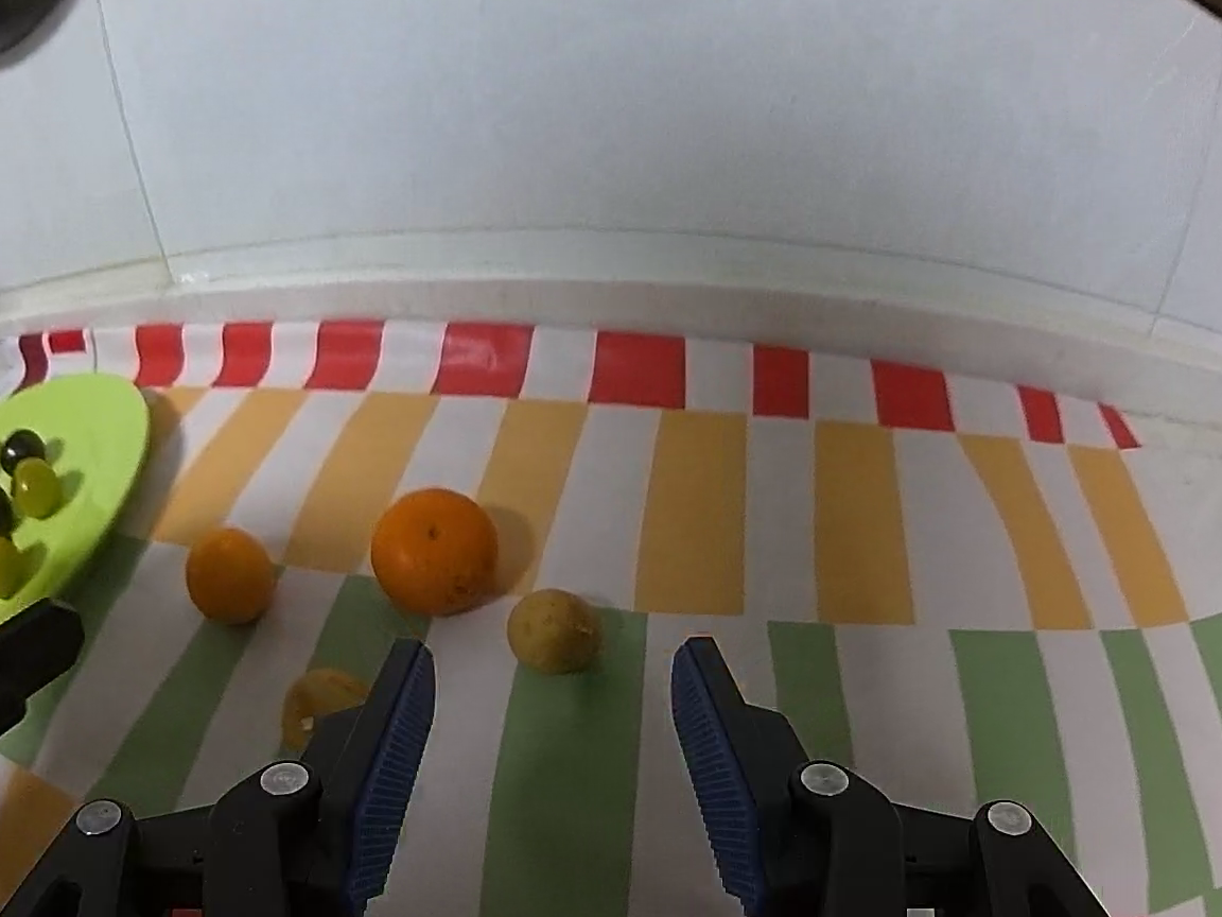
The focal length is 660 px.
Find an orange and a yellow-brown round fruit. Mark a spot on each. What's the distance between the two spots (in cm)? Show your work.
Orange: at (434, 541), depth ≈ 19.7 cm
Yellow-brown round fruit: at (552, 632), depth ≈ 18.4 cm
Gap across the image ≈ 4.4 cm
Depth gap = 19.7 − 18.4 = 1.3 cm
Straight-line distance = √(gap across the image² + depth gap²) = √(4.4² + 1.3²) = 4.6 cm
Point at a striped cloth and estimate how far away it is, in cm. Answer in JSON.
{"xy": [928, 565], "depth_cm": 21.6}
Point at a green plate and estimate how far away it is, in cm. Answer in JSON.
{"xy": [98, 407], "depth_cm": 29.7}
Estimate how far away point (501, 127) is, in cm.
26.3
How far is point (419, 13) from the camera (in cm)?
22.7
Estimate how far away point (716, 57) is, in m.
0.23
